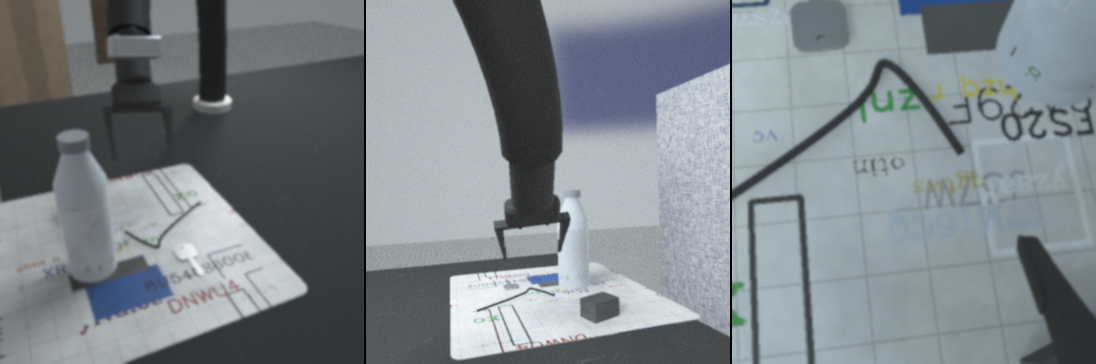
In camera coordinates, the key at (818, 16) has a depth of 0.230 m.
The distance from the camera to pixel (922, 21) is 0.238 m.
The segment joining pixel (922, 21) and the key at (818, 16) has a length of 0.049 m.
Along the camera's viewing axis, pixel (981, 34) is 0.239 m out.
